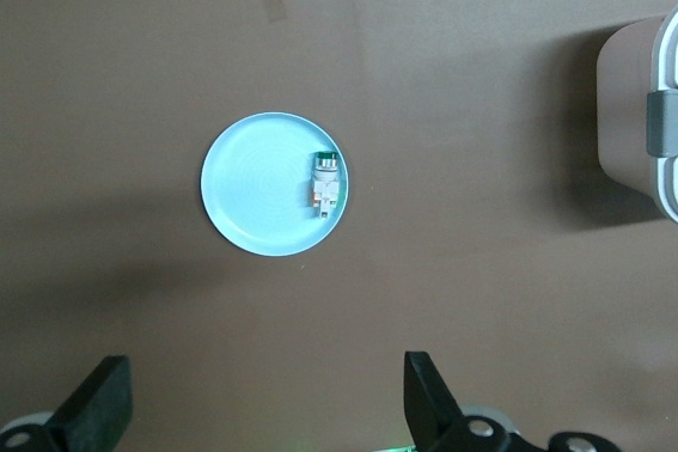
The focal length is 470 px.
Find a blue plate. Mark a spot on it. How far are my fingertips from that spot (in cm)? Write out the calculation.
Where the fingertips would meet: pixel (270, 364), depth ~ 16.4 cm
Blue plate: pixel (260, 163), depth ~ 59.2 cm
Forward = object depth - fingertip depth = 59.2 - 16.4 = 42.8 cm
Right of the fingertips ~ -4.0 cm
Down from the fingertips ~ -9.5 cm
Straight-line distance = sqrt(forward**2 + right**2 + down**2) = sqrt(42.8**2 + (-4.0)**2 + (-9.5)**2) = 44.0 cm
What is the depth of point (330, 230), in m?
0.596
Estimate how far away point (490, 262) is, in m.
0.625
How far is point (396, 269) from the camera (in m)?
0.626
